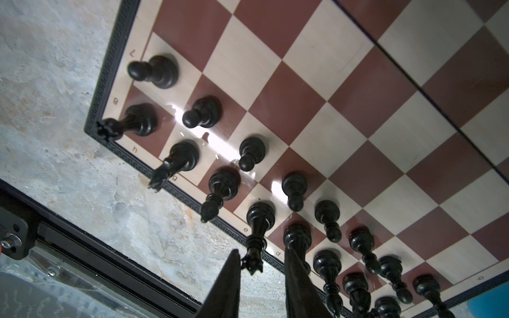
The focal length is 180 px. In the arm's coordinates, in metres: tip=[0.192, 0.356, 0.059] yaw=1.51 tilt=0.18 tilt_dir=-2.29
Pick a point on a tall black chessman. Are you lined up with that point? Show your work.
Tall black chessman: at (183, 158)
Where the gripper would land: (259, 258)
Offset right in the image ~ -0.049 m
Offset up in the image ~ 0.042 m
Image right, in the arm's axes = (cos(yaw), sin(yaw)) = (cos(1.51), sin(1.51)) = (0.061, 0.998)
Image up, in the arm's axes = (-sin(yaw), cos(yaw)) = (-0.998, 0.061)
Move = offset right * image right + offset up * image up = -0.049 * (0.061, 0.998) + 0.042 * (-0.998, 0.061) = (-0.045, -0.046) m
Target = tip + move = (0.192, 0.356) + (-0.045, -0.046) = (0.147, 0.310) m
Distance to move = sqrt((-0.045)**2 + (-0.046)**2) = 0.064 m
Lined up (within 0.02 m)? 0.064 >= 0.02, so no
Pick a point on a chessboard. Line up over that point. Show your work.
Chessboard: at (306, 83)
Where the gripper would land: (259, 258)
Offset right in the image ~ 0.020 m
Offset up in the image ~ 0.080 m
Image right, in the arm's axes = (cos(yaw), sin(yaw)) = (cos(1.51), sin(1.51)) = (0.061, 0.998)
Image up, in the arm's axes = (-sin(yaw), cos(yaw)) = (-0.998, 0.061)
Move = offset right * image right + offset up * image up = 0.020 * (0.061, 0.998) + 0.080 * (-0.998, 0.061) = (-0.079, 0.025) m
Target = tip + move = (0.192, 0.356) + (-0.079, 0.025) = (0.113, 0.381) m
Distance to move = sqrt((-0.079)**2 + 0.025**2) = 0.083 m
Lined up to begin with (within 0.02 m)? 0.083 >= 0.02, so no
